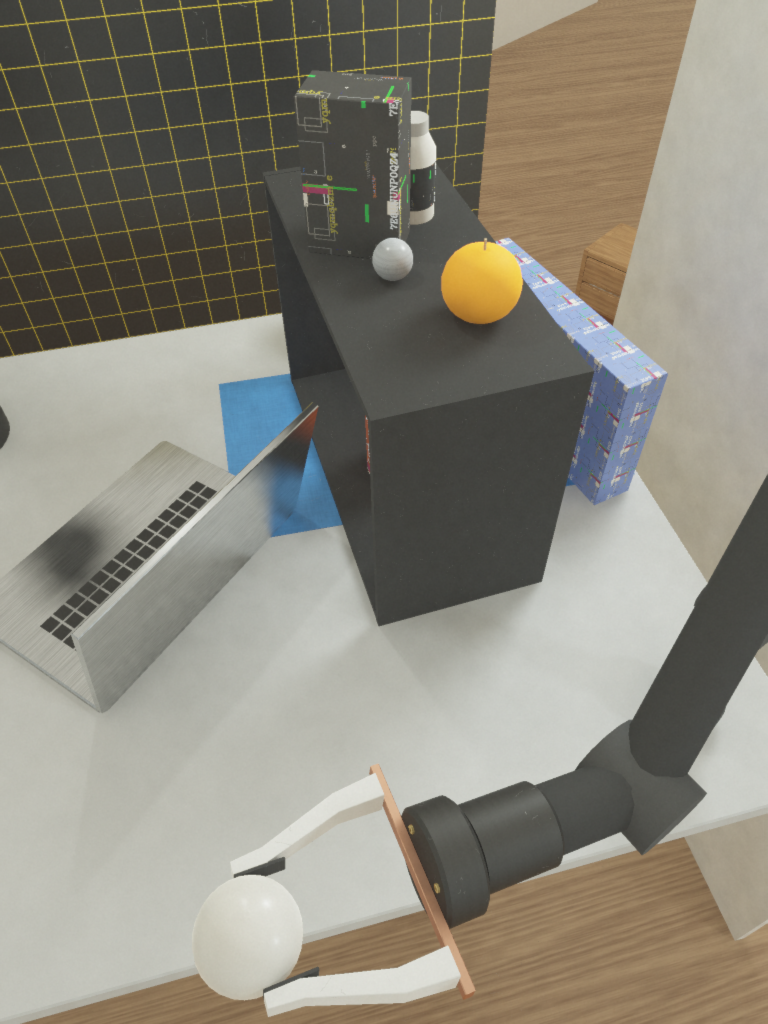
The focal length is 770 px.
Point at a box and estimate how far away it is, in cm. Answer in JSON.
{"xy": [354, 160], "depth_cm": 71.3}
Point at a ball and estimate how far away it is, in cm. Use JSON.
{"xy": [247, 937], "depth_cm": 37.4}
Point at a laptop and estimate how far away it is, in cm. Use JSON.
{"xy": [127, 542], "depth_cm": 94.4}
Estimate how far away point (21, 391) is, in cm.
115.0
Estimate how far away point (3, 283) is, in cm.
133.8
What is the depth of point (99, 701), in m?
0.772
